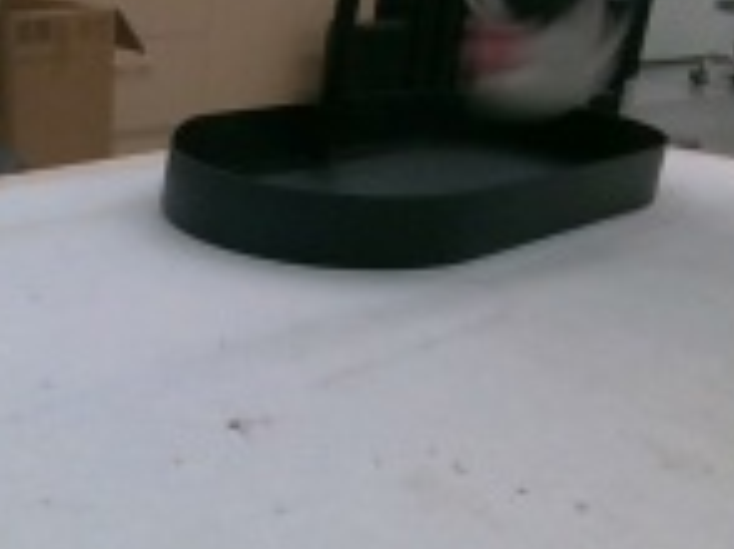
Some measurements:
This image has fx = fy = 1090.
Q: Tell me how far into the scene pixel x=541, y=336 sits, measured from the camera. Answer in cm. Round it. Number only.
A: 39
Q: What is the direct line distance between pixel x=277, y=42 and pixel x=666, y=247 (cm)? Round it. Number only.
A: 291
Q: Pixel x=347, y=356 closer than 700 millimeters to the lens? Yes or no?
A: yes
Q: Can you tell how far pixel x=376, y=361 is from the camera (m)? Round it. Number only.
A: 0.35
